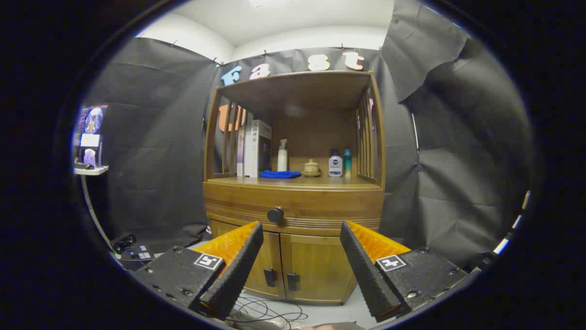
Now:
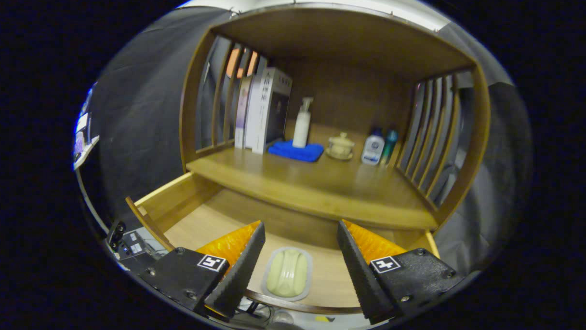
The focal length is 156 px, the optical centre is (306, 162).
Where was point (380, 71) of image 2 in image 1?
[329, 109]
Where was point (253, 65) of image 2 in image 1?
[244, 118]
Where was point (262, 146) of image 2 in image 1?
[256, 173]
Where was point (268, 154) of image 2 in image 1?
[261, 178]
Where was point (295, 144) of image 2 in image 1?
[279, 170]
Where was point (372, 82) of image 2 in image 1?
[325, 119]
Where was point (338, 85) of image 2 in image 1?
[302, 127]
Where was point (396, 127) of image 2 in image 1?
[349, 146]
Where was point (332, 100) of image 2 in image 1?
[300, 137]
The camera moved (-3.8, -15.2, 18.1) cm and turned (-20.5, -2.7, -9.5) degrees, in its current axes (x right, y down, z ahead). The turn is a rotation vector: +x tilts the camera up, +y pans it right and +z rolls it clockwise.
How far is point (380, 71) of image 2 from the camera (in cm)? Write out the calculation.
In image 1: (329, 109)
Lens distortion: too large to triangulate
Depth by eye ≈ 38.0 cm
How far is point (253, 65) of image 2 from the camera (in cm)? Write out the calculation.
In image 1: (244, 118)
Lens distortion: too large to triangulate
Depth by eye ≈ 38.6 cm
